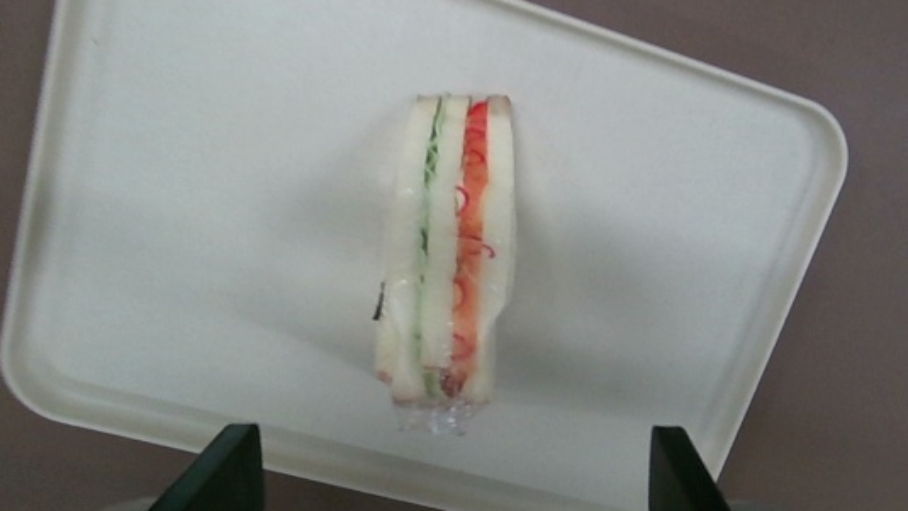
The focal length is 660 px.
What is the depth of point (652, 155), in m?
0.34
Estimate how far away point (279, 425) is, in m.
0.35
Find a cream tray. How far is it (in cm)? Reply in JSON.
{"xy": [202, 133], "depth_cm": 31.5}
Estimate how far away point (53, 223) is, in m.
0.32
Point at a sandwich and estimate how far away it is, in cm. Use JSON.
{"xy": [450, 257], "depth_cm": 26.4}
